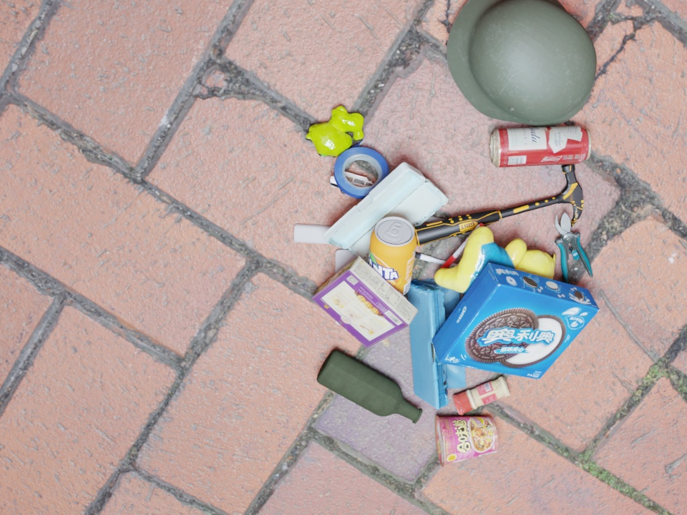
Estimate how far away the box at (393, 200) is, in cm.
114.6
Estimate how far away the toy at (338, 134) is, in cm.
113.8
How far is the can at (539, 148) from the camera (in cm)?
114.6
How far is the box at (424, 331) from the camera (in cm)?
123.2
